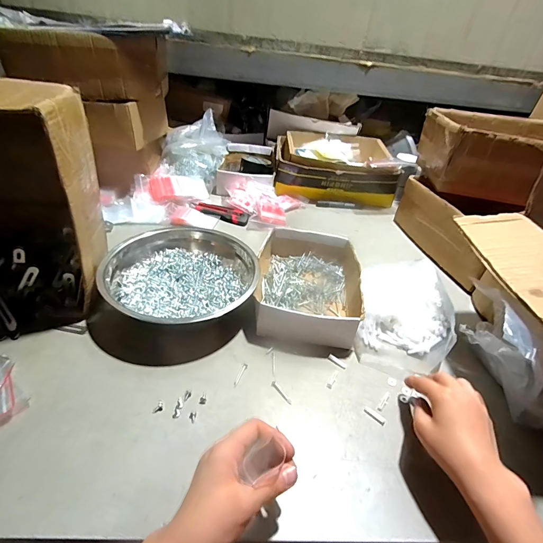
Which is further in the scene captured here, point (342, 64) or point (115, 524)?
point (342, 64)

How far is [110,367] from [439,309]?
51.7 cm

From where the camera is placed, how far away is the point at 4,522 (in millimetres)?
317

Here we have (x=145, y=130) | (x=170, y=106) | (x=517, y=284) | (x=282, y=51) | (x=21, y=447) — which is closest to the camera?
(x=21, y=447)

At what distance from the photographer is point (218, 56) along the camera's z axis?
0.907 meters

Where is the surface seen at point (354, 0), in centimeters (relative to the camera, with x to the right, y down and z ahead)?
(20.2, -66.1, 82.2)

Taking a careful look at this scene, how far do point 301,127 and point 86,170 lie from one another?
71.1 cm

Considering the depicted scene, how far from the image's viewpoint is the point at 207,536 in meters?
0.261

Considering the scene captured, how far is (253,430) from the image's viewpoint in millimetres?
333

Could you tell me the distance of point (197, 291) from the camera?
581 mm

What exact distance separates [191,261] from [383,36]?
2.523 ft

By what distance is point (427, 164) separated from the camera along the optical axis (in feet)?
2.681

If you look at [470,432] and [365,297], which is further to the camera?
[365,297]

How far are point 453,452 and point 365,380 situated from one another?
0.157 meters

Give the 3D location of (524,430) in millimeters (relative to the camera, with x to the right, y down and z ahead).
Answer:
(351, 220, 467)

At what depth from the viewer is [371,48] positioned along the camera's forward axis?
0.878m

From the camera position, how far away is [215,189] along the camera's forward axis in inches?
35.48

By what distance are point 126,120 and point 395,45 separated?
0.707 m

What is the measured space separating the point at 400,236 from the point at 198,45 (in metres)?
0.714

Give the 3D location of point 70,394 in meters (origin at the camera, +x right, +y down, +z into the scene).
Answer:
(-0.250, 0.152, 0.419)

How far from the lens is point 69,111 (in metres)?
0.425

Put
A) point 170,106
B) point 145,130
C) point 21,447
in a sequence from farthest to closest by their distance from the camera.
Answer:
1. point 170,106
2. point 145,130
3. point 21,447

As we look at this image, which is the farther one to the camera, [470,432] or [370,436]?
[370,436]
